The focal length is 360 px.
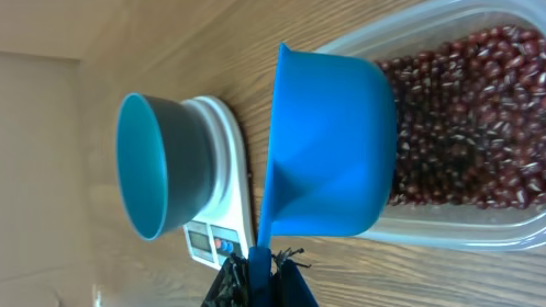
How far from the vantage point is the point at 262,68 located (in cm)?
37.9

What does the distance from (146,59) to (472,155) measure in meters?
0.583

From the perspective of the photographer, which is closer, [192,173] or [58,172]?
[192,173]

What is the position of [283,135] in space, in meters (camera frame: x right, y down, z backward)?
(0.004, -0.006, -0.116)

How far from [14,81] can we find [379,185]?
3.762 feet

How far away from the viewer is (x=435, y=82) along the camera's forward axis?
0.202m

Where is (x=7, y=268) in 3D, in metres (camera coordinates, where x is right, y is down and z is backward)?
(-0.711, 0.307, -0.945)

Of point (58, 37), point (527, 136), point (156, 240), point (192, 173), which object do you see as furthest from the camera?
point (58, 37)

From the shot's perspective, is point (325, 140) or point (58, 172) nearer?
point (325, 140)

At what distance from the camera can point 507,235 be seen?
14.8 cm

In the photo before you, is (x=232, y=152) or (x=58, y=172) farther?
(x=58, y=172)

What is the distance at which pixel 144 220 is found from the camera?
17.27 inches

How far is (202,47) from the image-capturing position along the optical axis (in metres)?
0.476

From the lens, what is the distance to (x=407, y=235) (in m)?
0.184

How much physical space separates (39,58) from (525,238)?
1199 mm

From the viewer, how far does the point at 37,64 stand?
1.004 meters

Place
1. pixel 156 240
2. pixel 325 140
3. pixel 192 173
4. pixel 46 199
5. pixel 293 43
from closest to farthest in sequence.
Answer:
pixel 325 140
pixel 293 43
pixel 192 173
pixel 156 240
pixel 46 199

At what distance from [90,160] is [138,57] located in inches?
19.61

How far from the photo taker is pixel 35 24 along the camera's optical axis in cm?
78.2

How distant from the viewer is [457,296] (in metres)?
0.238

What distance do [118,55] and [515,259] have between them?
2.585 feet

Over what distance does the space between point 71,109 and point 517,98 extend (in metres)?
1.167

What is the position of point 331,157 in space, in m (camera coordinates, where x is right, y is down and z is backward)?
(0.019, 0.001, -0.117)
